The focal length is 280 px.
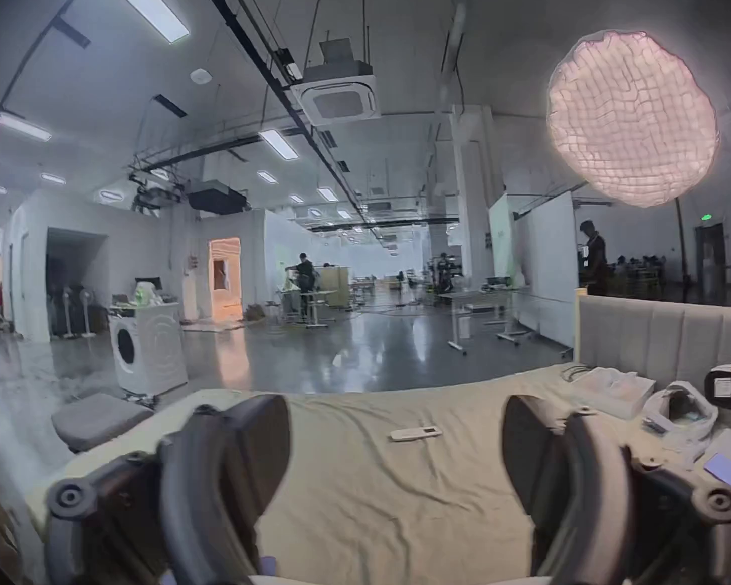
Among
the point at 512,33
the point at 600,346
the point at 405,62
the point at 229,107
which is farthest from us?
the point at 229,107

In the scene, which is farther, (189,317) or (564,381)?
(189,317)

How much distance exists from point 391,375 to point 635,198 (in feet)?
8.735

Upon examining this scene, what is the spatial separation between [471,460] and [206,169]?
8256 mm

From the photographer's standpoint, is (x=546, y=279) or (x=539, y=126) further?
(x=539, y=126)

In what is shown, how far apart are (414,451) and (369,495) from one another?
222mm

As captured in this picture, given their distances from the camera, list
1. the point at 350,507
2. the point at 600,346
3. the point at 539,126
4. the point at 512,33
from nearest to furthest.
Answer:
the point at 350,507 < the point at 600,346 < the point at 512,33 < the point at 539,126

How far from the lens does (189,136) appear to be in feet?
18.598

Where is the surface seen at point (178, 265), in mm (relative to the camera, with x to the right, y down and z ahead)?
(-5052, -624, 6647)

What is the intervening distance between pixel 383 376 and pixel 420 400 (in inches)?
74.42

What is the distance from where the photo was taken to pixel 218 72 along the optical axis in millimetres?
3949

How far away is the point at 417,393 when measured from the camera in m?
1.211

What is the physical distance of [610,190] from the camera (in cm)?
100.0

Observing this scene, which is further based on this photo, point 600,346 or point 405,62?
point 405,62

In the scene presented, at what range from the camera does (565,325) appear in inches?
109.53

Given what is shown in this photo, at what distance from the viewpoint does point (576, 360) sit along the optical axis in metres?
1.198

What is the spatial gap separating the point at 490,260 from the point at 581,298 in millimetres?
5059

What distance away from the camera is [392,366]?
3239 millimetres

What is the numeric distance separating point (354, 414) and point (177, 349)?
2363mm

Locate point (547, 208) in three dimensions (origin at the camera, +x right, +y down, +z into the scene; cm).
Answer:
(225.1, -102.7, 294.1)

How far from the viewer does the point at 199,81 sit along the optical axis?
2286mm

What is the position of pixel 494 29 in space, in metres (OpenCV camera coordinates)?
(2.039, -4.488, 3.069)

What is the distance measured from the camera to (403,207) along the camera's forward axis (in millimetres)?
7601
